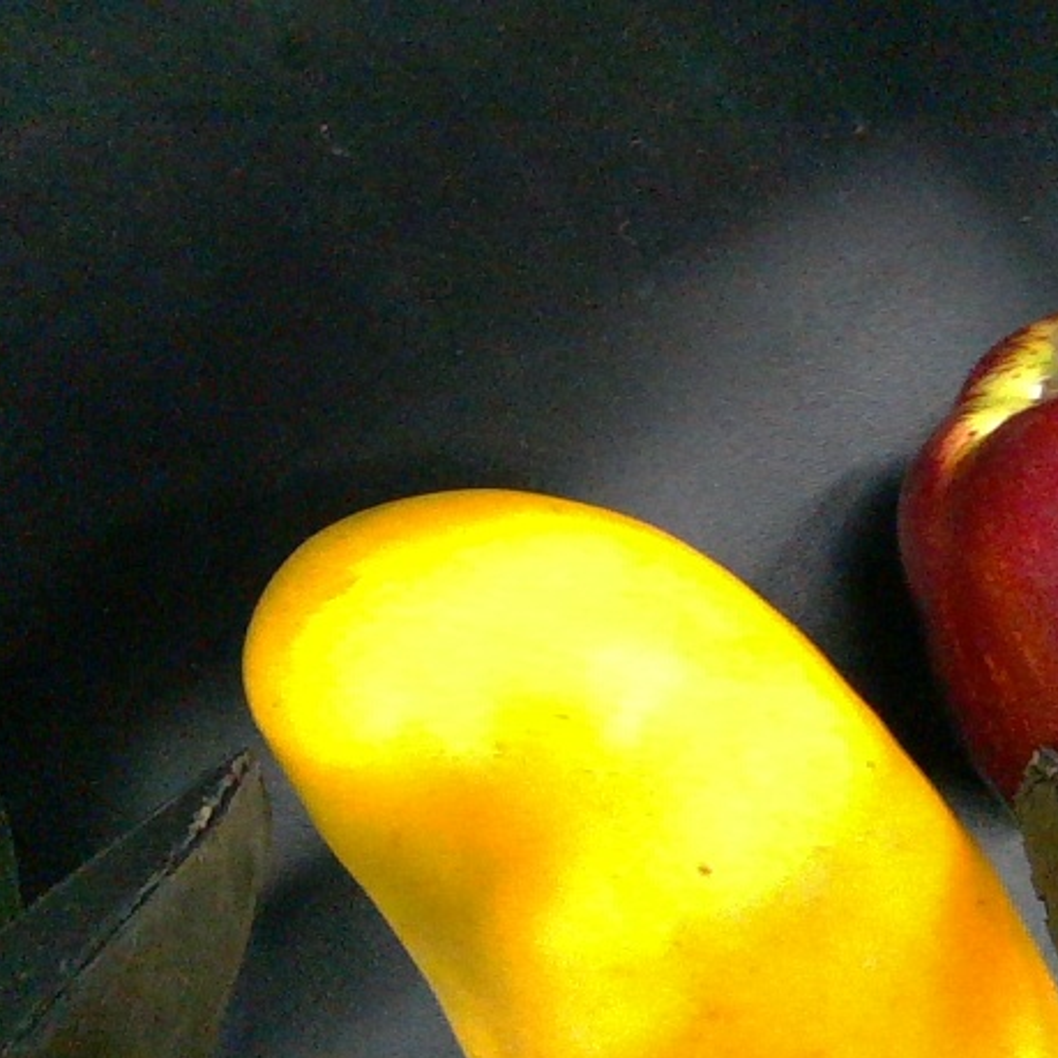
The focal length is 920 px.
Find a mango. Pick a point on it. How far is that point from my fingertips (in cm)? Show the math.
Where the fingertips would meet: at (621, 770), depth ~ 10.0 cm
Mango: at (618, 856), depth ~ 9.1 cm
Ahead = object depth - fingertip depth = 9.1 - 10.0 = -0.9 cm
Right of the fingertips ~ -0.1 cm
Down from the fingertips ~ 0.7 cm
Total distance = sqrt(ahead**2 + right**2 + down**2) = sqrt((-0.9)**2 + (-0.1)**2 + 0.7**2) = 1.1 cm
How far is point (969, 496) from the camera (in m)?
0.118
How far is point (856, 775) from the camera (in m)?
0.098
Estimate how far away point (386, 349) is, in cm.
15.9
